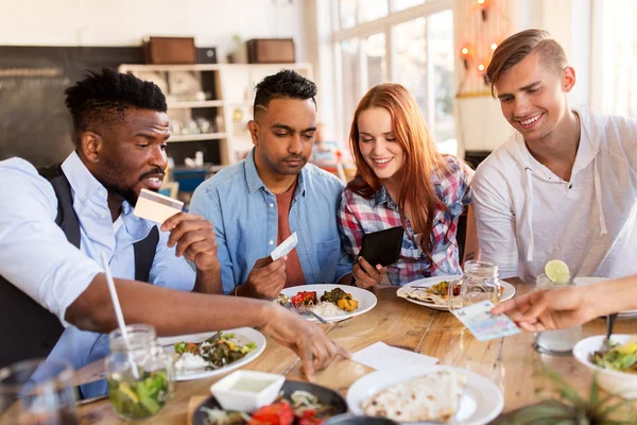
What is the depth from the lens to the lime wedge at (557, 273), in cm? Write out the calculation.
Edge pixels: (543, 272), (570, 272)
Real size across the view ≈ 6.7 cm
Size in the image = 570 - 543 = 27 px
Focal length ≈ 550 px
Distance = focal length * real size / size in the image = 550 * 6.7 / 27 = 136.5 cm
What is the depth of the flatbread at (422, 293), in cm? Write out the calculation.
Edge pixels: (396, 291), (446, 298)
Real size across the view ≈ 16.3 cm
Size in the image = sqrt((446 - 396)^2 + (298 - 291)^2) = 50 px
Distance = focal length * real size / size in the image = 550 * 16.3 / 50 = 179.3 cm
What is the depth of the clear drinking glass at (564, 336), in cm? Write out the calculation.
Edge pixels: (543, 273), (542, 352)
Real size across the view ≈ 19.7 cm
Size in the image = sqrt((543 - 542)^2 + (352 - 273)^2) = 79 px
Distance = focal length * real size / size in the image = 550 * 19.7 / 79 = 137.2 cm
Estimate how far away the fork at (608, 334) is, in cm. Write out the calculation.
Edge pixels: (612, 313), (603, 352)
Real size across the view ≈ 8.9 cm
Size in the image = sqrt((612 - 603)^2 + (352 - 313)^2) = 40 px
Distance = focal length * real size / size in the image = 550 * 8.9 / 40 = 122.4 cm
